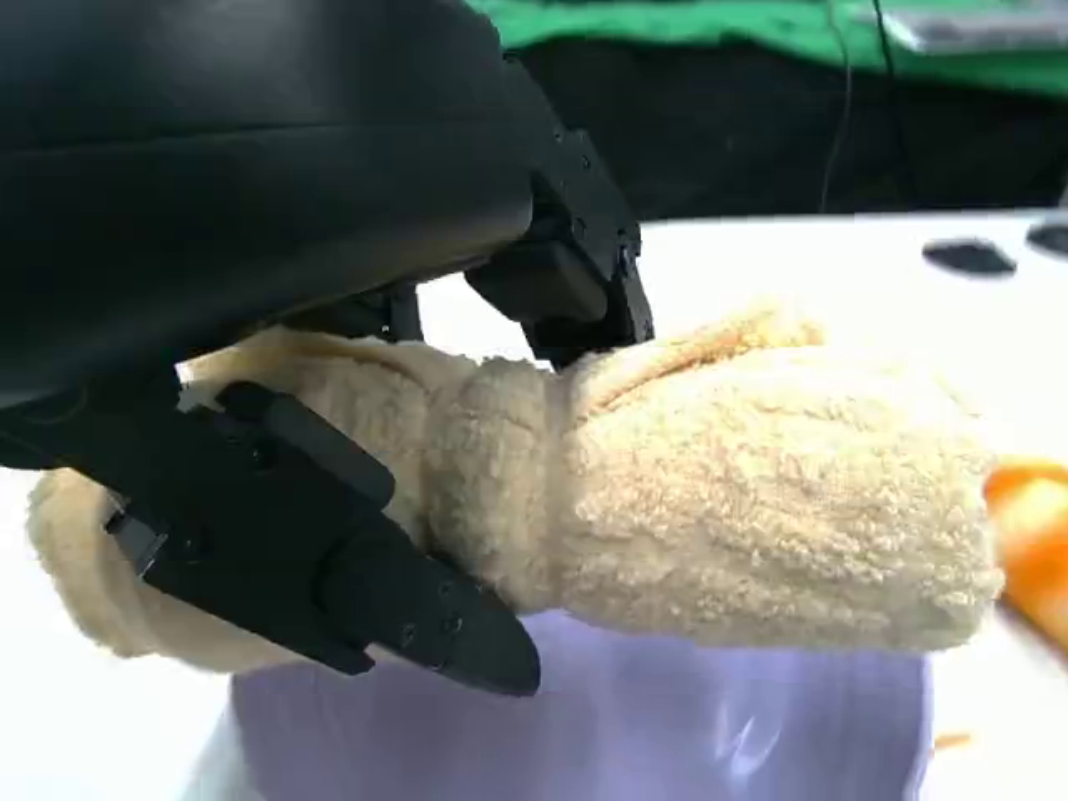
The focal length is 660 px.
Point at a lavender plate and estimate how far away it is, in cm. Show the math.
Pixel: (639, 718)
Edge pixels: (232, 706), (928, 706)
Size in pixels = 928 − 232 = 696 px
Physical size ≈ 17.4 cm
Depth = focal length × physical size / size in pixels = 660 × 17.4 / 696 = 16.5 cm
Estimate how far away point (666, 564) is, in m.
0.101
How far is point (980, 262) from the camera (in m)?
0.428
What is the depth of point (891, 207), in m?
0.726
